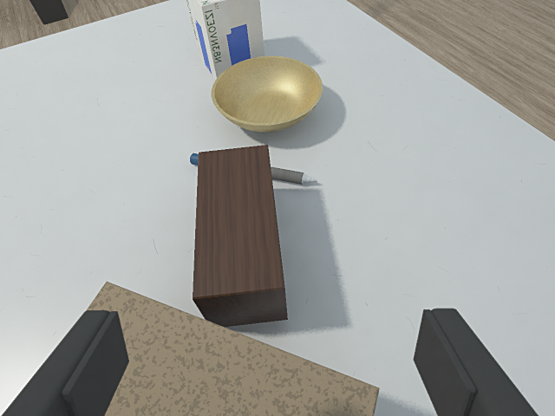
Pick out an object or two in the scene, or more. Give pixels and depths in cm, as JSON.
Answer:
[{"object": "box", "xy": [226, 31], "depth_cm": 34.1}, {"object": "block", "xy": [238, 239], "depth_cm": 20.9}, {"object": "bowl", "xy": [267, 93], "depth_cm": 35.9}]

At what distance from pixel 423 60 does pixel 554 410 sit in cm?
32.6

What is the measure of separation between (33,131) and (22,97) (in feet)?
0.207

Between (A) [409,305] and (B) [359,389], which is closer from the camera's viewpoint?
(B) [359,389]

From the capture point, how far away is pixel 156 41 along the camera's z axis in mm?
435

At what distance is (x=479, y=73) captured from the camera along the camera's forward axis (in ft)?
5.611

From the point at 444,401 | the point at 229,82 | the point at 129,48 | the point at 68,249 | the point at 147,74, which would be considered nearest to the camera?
the point at 444,401

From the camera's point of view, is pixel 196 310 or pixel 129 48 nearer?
pixel 196 310

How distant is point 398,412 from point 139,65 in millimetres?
407

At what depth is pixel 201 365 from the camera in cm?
15.8

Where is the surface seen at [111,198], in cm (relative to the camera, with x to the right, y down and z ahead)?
(-13.5, -0.7, 29.6)

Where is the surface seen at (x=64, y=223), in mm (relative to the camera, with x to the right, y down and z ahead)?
(-166, 12, 284)

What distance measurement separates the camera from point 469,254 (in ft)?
0.821

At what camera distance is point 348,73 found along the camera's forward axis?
1.240 ft

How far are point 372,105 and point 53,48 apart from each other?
0.384 m

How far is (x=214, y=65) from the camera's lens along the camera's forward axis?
1.184ft

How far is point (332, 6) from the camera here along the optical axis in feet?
1.515

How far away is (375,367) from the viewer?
0.211 m
